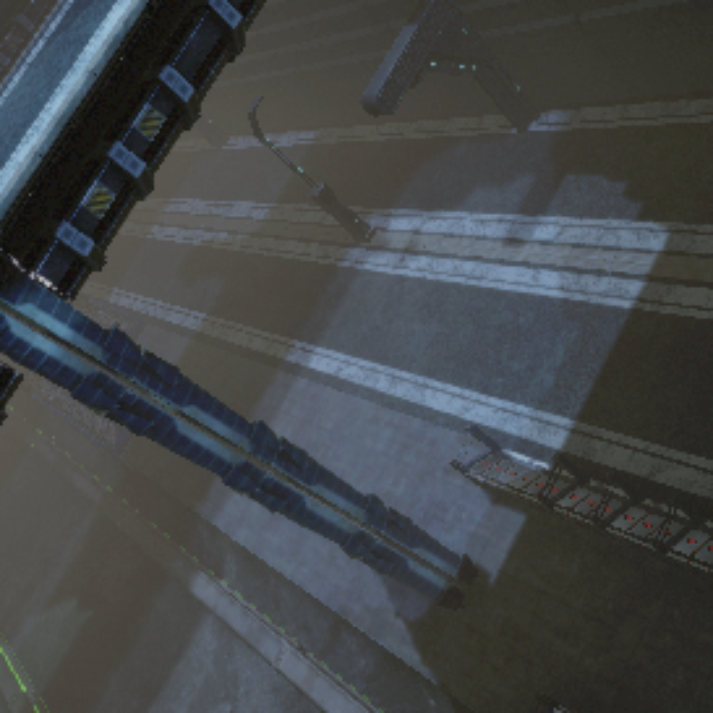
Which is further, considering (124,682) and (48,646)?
(48,646)

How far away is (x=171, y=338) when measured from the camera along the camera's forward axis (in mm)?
31665

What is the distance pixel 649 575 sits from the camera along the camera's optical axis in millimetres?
15434

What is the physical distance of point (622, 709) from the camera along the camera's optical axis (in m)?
14.6

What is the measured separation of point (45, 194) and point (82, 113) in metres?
1.23

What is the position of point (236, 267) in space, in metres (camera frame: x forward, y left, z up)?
(31.12, 4.65, 3.36)

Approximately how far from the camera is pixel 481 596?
683 inches

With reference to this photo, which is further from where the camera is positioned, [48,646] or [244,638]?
[48,646]

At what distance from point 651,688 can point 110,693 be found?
55.5ft

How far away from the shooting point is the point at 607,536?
16.1 meters

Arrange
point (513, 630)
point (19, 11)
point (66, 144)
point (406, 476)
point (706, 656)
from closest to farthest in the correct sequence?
1. point (66, 144)
2. point (706, 656)
3. point (513, 630)
4. point (406, 476)
5. point (19, 11)

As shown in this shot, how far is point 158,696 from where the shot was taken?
2365 centimetres

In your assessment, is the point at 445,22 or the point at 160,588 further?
the point at 160,588

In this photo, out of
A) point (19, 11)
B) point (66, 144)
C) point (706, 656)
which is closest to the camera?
point (66, 144)

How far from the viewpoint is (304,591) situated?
68.2 ft

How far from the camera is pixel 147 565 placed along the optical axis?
27.1 meters

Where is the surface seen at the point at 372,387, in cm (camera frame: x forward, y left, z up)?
(2272, -32, -83)

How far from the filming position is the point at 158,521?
91.3 feet

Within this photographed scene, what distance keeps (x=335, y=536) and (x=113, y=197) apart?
7239mm

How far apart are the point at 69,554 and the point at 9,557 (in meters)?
4.68

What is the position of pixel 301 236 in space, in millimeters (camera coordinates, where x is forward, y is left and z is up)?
(29138, 2047, 4229)

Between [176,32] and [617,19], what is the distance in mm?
11390

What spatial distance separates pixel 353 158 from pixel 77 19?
17.5 meters
